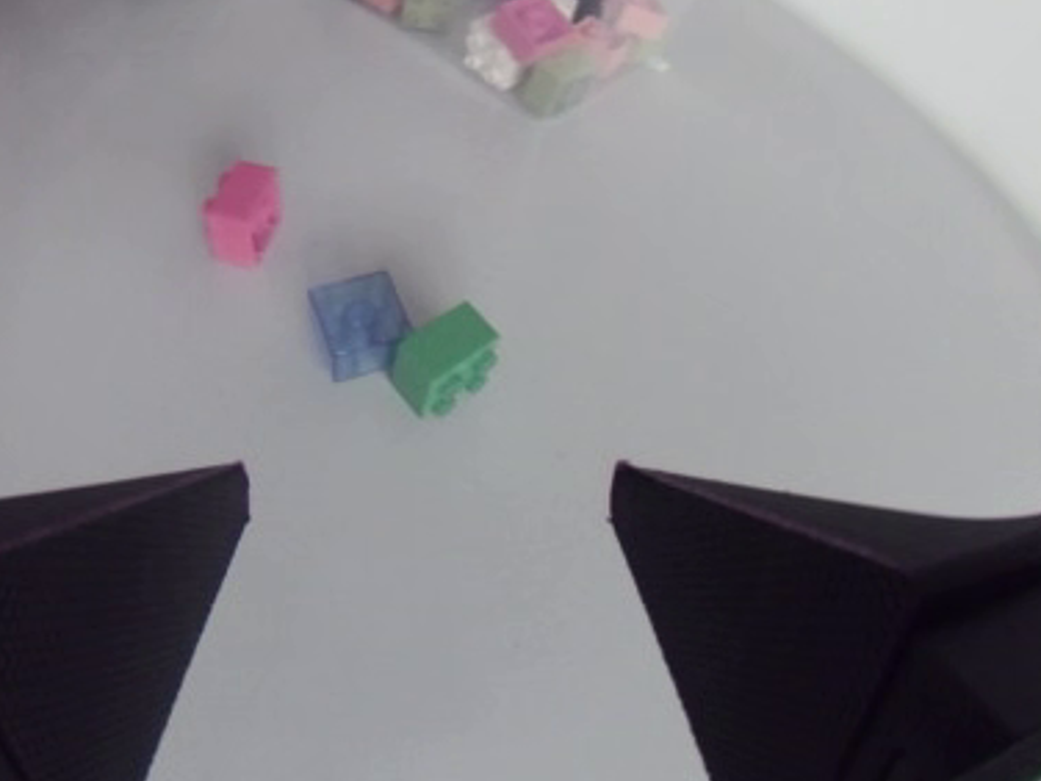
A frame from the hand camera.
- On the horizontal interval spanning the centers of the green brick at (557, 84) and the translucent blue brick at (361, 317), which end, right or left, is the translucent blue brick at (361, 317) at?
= left
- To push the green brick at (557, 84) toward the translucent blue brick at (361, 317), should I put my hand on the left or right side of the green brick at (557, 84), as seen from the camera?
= right
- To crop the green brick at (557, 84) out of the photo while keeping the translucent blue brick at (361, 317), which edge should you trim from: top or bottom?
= top
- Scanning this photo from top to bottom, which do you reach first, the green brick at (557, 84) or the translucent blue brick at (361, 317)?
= the green brick
